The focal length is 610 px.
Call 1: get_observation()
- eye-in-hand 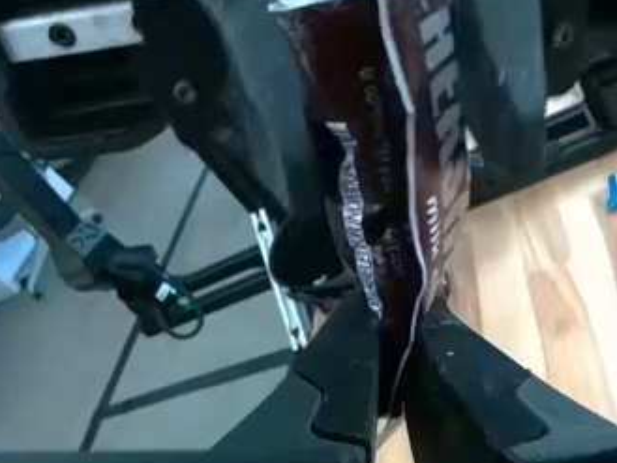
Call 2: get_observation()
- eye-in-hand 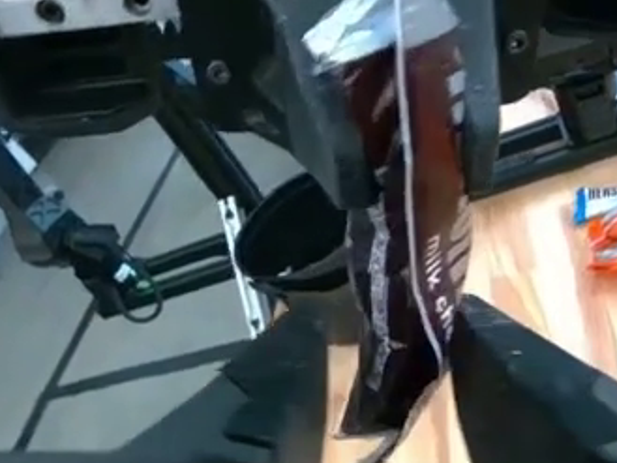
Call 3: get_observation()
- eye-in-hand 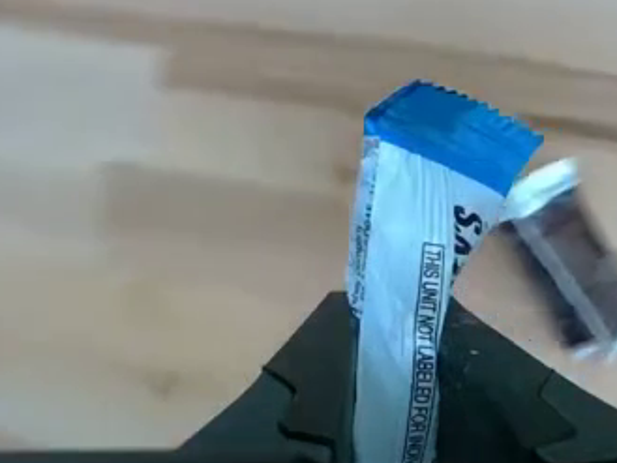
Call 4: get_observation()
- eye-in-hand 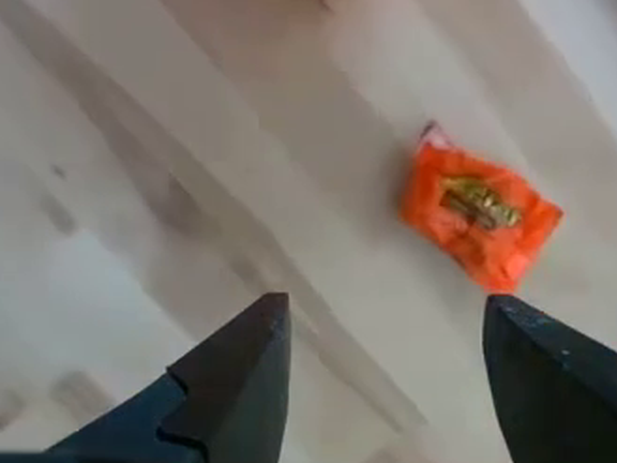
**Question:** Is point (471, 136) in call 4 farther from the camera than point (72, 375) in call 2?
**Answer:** nope

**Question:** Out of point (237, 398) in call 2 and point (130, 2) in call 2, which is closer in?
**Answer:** point (237, 398) in call 2

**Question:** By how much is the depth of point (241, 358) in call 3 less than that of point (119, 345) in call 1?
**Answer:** 2.52 m

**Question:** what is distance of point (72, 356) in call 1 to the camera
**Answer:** 2.96 m

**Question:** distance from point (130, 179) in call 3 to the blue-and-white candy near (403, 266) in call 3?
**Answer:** 0.17 m

